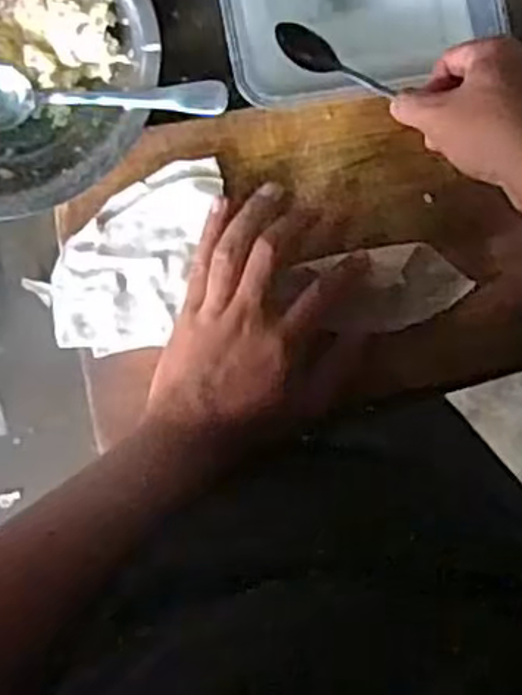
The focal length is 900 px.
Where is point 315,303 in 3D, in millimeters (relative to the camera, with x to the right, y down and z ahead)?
(32, -26, 516)

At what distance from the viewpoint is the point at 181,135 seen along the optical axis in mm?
537

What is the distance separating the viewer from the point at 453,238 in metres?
0.56

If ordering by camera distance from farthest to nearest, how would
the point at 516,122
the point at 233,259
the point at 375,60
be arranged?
the point at 375,60 → the point at 233,259 → the point at 516,122

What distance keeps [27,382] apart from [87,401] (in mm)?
41

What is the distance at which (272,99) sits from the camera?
53.4 cm

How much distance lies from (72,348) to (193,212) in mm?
110

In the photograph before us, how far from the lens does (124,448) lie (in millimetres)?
500

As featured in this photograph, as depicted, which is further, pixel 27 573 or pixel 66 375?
pixel 66 375

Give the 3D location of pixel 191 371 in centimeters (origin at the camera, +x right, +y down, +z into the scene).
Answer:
(-3.8, 1.2, 51.7)

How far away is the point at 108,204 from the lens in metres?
0.54

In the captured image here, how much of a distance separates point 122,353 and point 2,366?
0.251 feet

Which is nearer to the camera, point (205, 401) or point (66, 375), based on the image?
point (205, 401)

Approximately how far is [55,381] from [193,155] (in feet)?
0.53

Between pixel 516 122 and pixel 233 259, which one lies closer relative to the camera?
pixel 516 122

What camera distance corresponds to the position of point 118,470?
0.49 m

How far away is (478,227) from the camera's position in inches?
21.88

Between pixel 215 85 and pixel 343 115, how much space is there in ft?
0.29

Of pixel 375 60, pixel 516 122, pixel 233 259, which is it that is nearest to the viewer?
pixel 516 122

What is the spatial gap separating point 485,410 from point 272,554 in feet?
3.36

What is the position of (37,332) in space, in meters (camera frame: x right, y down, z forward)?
(-0.135, -0.011, 0.567)

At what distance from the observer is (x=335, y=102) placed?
1.774 feet

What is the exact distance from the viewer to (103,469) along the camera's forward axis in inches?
19.23
